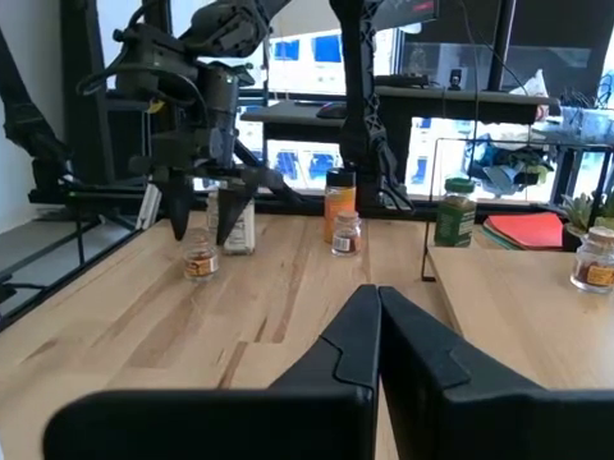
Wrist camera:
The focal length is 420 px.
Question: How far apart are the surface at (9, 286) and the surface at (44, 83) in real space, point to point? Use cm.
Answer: approx. 262.2cm

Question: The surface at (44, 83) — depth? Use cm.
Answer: approx. 256.6cm

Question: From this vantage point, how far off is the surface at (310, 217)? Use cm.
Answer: approx. 76.3cm

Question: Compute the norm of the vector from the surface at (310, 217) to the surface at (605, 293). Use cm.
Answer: approx. 47.9cm

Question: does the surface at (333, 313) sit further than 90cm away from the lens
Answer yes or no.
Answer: no

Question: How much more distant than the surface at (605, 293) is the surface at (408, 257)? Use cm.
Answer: approx. 19.8cm

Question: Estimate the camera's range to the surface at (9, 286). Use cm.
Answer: approx. 45.2cm

